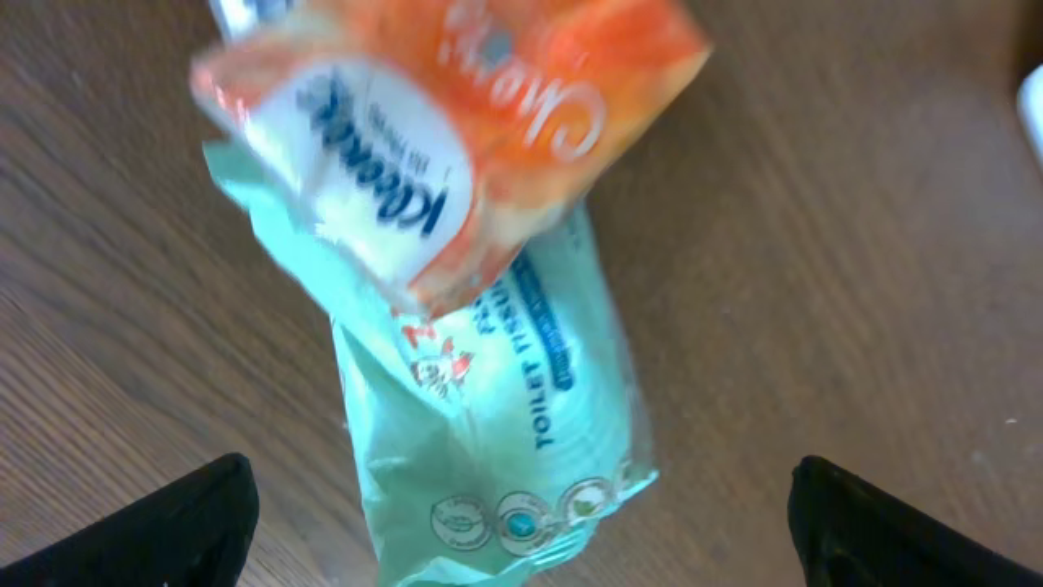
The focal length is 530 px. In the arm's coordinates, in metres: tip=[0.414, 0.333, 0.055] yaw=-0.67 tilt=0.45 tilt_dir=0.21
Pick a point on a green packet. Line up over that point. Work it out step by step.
Green packet: pixel (497, 421)
Spot straight below the gripper: (481, 434)
Offset right in the picture ~ 0.003 m
Offset up in the picture ~ 0.004 m
Picture right, in the arm's axes = (cos(yaw), sin(yaw)) = (cos(-0.67), sin(-0.67)) = (0.784, -0.621)
Picture up, in the arm's axes = (-sin(yaw), cos(yaw)) = (0.621, 0.784)
Move = offset right * picture right + offset up * picture up = 0.003 * (0.784, -0.621) + 0.004 * (0.621, 0.784) = (0.005, 0.001) m
Target = tip + move = (0.414, 0.333) + (0.005, 0.001) = (0.419, 0.334) m
Distance to move = sqrt(0.005**2 + 0.001**2) = 0.005 m
Lined up before moving (within 0.02 m)? 0.005 < 0.02, so yes
